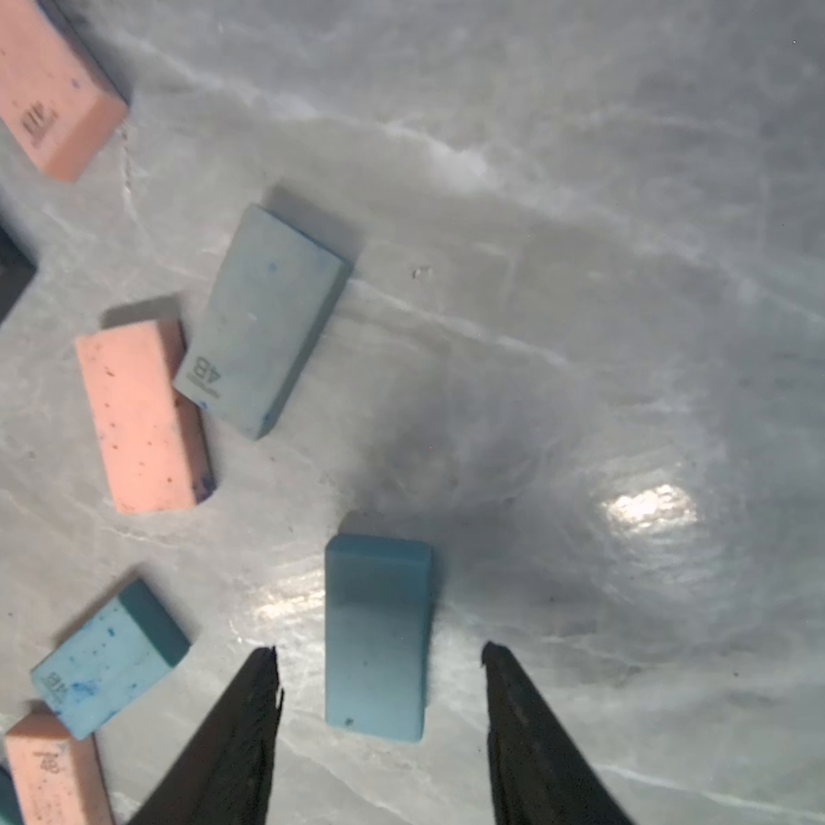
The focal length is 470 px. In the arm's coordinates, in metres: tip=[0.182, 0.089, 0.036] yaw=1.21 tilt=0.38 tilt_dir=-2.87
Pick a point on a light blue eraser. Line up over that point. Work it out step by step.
Light blue eraser: at (377, 640)
Going straight down, the gripper lands at: (399, 625)
Error right in the image: about -0.005 m
Error up in the image: about -0.004 m
Image right, in the arm's axes = (cos(yaw), sin(yaw)) = (cos(1.21), sin(1.21)) = (0.353, 0.936)
Image up, in the arm's axes = (-sin(yaw), cos(yaw)) = (-0.936, 0.353)
Move = error right * image right + error up * image up = -0.005 * (0.353, 0.936) + (-0.004) * (-0.936, 0.353) = (0.002, -0.006) m
Target = tip + move = (0.182, 0.089) + (0.002, -0.006) = (0.184, 0.083) m
Length of the move = sqrt(0.002^2 + (-0.006)^2) = 0.006 m
Lined up before the move (within 0.02 m)? 0.006 < 0.02, so yes
